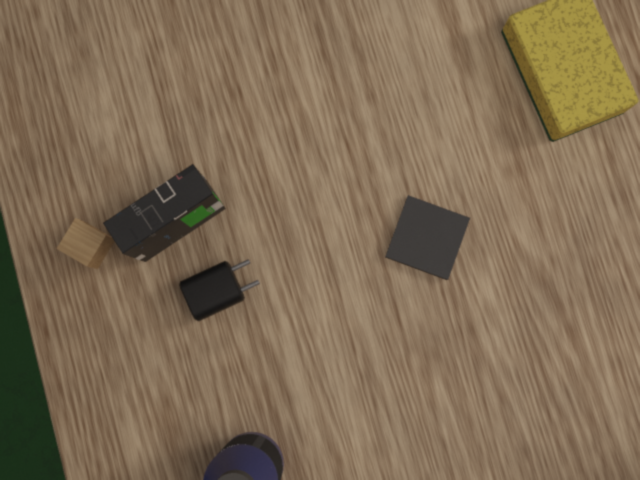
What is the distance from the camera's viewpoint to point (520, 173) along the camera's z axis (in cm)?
67.4

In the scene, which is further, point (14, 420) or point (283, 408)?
point (14, 420)

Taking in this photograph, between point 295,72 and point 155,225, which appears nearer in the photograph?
point 155,225

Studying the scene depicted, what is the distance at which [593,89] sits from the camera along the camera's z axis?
647 mm

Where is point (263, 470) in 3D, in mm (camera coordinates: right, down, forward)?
(-40, 163, 556)

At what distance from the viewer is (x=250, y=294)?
0.666 meters

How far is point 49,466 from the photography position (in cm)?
146.0

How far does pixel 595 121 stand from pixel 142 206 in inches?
14.80

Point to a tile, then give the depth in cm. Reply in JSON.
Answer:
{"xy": [427, 237], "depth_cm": 66.0}

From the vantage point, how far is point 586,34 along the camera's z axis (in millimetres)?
652

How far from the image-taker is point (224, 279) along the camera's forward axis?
25.29 inches

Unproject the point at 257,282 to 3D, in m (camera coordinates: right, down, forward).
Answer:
(-0.052, 0.035, 0.652)

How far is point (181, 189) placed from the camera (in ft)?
1.970

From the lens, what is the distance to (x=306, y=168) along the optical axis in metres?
0.677

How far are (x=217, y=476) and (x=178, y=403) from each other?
12.2 centimetres

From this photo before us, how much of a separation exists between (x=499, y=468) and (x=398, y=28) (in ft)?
1.264

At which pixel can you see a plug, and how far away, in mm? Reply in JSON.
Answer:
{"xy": [214, 289], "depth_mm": 642}

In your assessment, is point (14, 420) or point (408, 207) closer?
point (408, 207)

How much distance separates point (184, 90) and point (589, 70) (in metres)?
0.344
